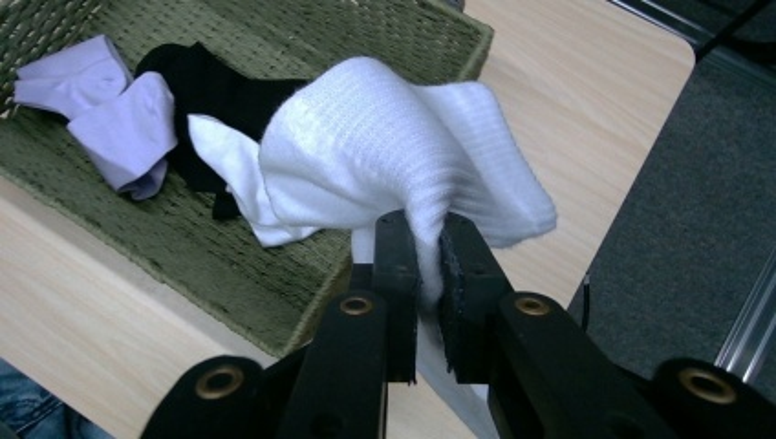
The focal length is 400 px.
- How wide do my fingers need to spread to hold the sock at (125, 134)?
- Edge to edge, the sock at (125, 134) spans 7.7 centimetres.
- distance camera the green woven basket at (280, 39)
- The estimated depth of the green woven basket at (280, 39) from the camera is 39.9 centimetres.
